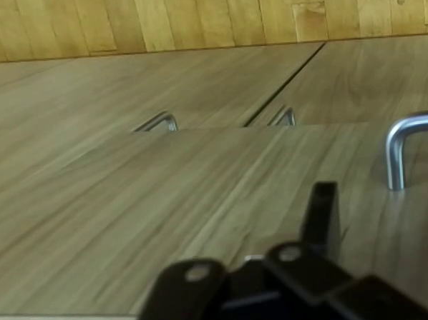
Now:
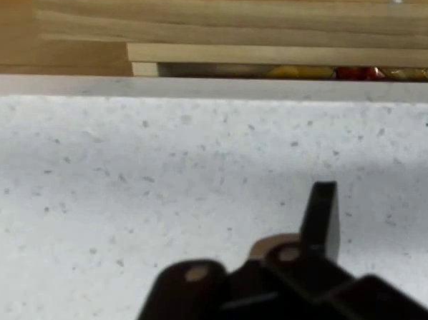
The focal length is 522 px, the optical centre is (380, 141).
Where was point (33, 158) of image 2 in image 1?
out of view
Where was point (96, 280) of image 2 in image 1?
out of view
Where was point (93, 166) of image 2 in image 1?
out of view
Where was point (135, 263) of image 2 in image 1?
out of view
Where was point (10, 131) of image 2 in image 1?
out of view
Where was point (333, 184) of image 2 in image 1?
on the gripper
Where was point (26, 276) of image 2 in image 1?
out of view
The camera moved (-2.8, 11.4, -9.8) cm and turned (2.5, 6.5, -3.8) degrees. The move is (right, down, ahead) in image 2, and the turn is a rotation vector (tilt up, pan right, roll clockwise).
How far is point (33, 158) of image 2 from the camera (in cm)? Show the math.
In image 1: out of view, so can't triangulate
Depth ≈ 21.0 cm
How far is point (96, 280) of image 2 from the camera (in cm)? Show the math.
In image 1: out of view, so can't triangulate
Depth ≈ 22.9 cm
